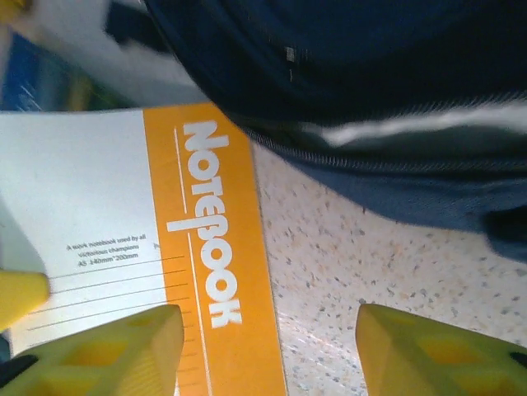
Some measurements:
<question>gripper pushed 20 centimetres where it points... still short of the book seen at (130, 205)?</question>
<answer>No.</answer>
<question>How far is the bag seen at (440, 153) displaced sideways from the gripper fingers (centimetres)? Roughly is fine. Count right as positive.</question>
<answer>5</answer>
<question>need to line the fingers up with the book seen at (130, 205), which way, left or right?</question>
<answer>left</answer>
<question>Robot, how far up or down in your own frame do you need to shift to line up with the bag (centimetres)? Roughly is fine. Use signs: + is down.</question>
<answer>-4</answer>
<question>How far does the hand need to go straight ahead to be even with the bag (centimetres)? Roughly is fine.</question>
<answer>3</answer>
